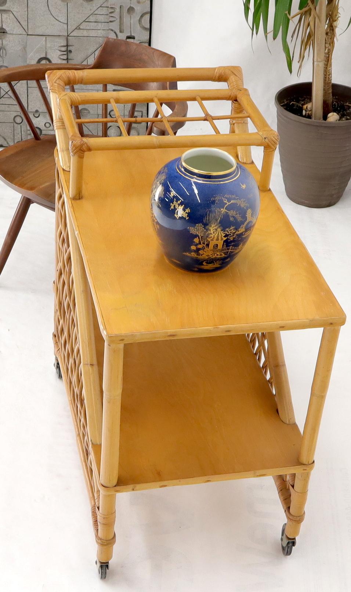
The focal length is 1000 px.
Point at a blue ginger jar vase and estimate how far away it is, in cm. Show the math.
Pixel: (204, 209)
Edges: (196, 271), (211, 148)
Apparent size = √((211 - 196)² + (271 - 148)²) = 124 px
Actual size ≈ 20.4 cm
Depth = focal length · actual size / apparent size = 1000 · 20.4 / 124 = 164.5 cm
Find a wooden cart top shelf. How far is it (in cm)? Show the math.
Pixel: (180, 293)
Edges: (68, 208), (341, 324)
Apparent size = √((341 - 68)² + (324 - 208)²) = 297 px
Actual size ≈ 51.0 cm
Depth = focal length · actual size / apparent size = 1000 · 51.0 / 297 = 171.7 cm
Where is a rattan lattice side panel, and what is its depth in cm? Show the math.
Pixel: (70, 345)
Edges: (58, 176), (94, 532)
Apparent size = √((94 - 58)² + (532 - 176)²) = 358 px
Actual size ≈ 75.2 cm
Depth = focal length · actual size / apparent size = 1000 · 75.2 / 358 = 210.1 cm
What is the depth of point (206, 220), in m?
1.626
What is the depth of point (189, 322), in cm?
163.1
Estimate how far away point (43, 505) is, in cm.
210.3
